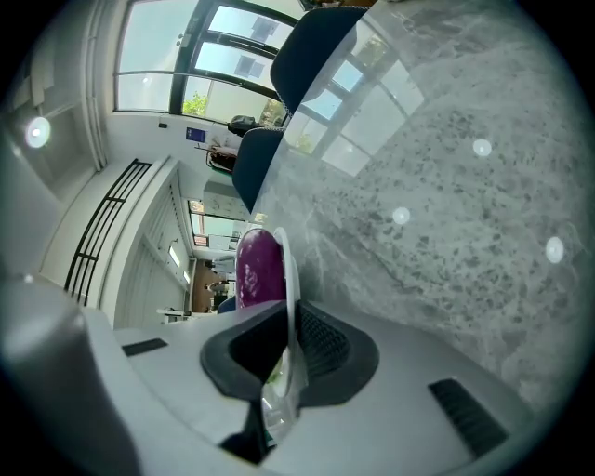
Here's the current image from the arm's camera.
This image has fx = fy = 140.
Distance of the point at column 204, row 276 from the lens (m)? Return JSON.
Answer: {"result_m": 5.256}
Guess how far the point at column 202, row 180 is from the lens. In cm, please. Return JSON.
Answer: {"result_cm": 324.6}
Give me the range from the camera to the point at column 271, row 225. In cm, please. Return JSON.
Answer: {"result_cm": 27.4}
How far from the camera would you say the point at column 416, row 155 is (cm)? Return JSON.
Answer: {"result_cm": 6.1}
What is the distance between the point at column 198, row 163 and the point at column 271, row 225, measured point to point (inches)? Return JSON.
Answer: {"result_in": 152.6}
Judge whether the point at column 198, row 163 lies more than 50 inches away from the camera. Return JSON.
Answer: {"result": true}
